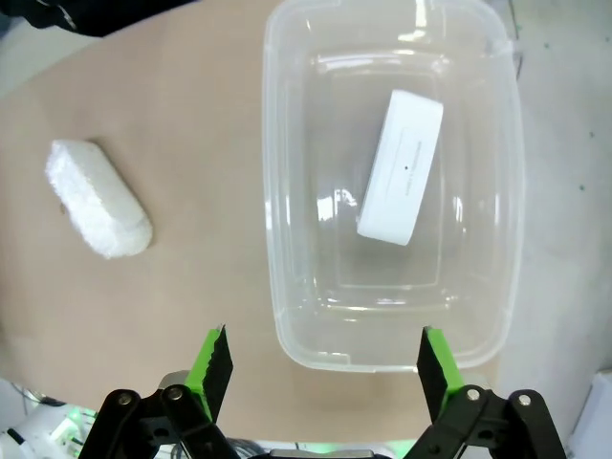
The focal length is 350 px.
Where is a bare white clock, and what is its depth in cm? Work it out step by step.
Position in the image: (402, 167)
Edges: (374, 161), (429, 175)
Apparent span = sqrt((429 - 374)**2 + (175 - 161)**2) = 57 px
True span ~ 4.9 cm
Depth = focal length * true span / apparent span = 350 * 4.9 / 57 = 30.1 cm
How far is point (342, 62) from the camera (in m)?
0.344
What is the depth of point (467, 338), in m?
0.304
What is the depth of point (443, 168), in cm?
34.7
